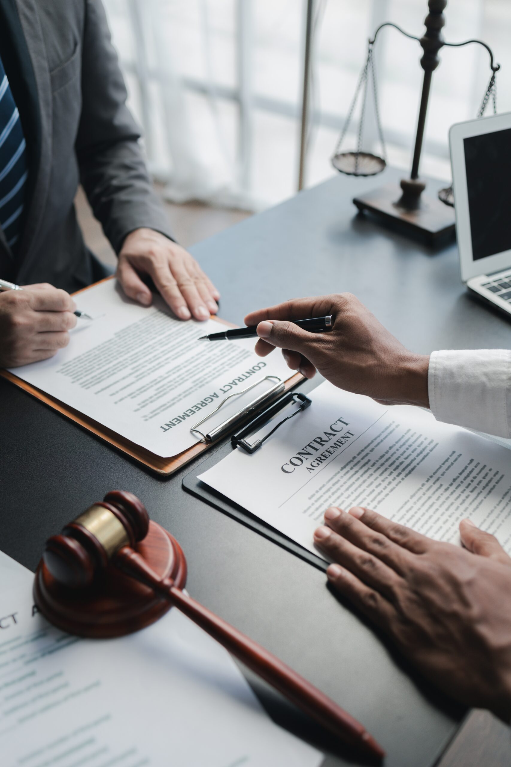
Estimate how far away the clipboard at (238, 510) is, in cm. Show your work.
Edges: (222, 446), (324, 571)
True size ≈ 19.3 cm
Size in the image = sqrt((324 - 222)^2 + (571 - 446)^2) = 161 px
Focal length ≈ 590 px
Depth = focal length * true size / size in the image = 590 * 19.3 / 161 = 70.7 cm
